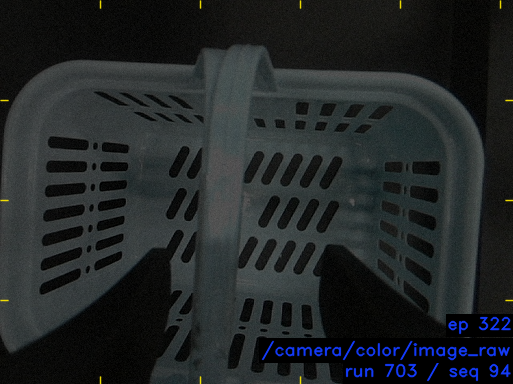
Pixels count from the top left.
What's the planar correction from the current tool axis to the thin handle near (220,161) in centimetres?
Left by 0.8 cm, then up by 3.3 cm.
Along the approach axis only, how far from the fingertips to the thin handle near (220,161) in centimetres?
1.2 cm.
